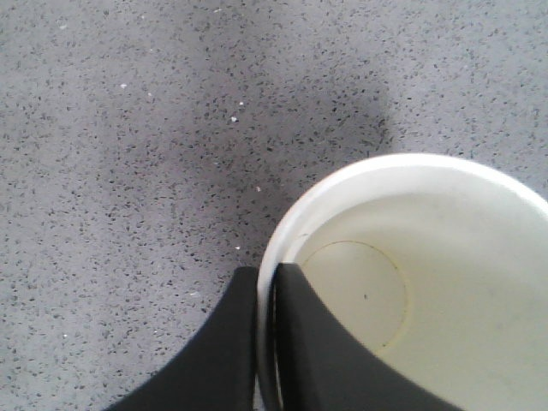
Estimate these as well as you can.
(1) The spot at <472, 303> vs the spot at <134, 129>, which is nearer the lens?
A: the spot at <134, 129>
B: the spot at <472, 303>
Solution: B
(2) Estimate how far from the lens the spot at <351, 345> is.
A: 37 mm
B: 54 mm
C: 77 mm
D: 26 mm
Solution: C
(3) Work out how far the spot at <419, 203> is from the camera's viewpoint.
A: 327 mm
B: 139 mm
C: 213 mm
D: 90 mm
Solution: B
